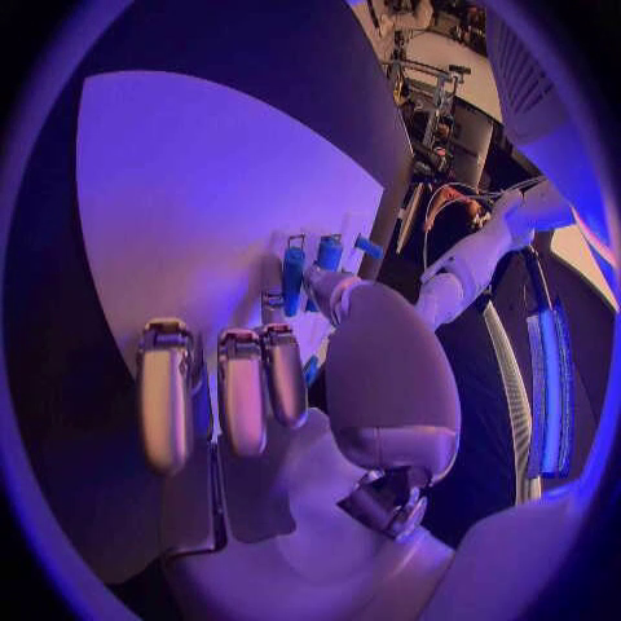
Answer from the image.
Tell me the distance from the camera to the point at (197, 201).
6.7 cm
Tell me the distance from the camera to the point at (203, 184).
6.6 cm
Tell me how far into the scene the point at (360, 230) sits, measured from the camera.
26.4 cm
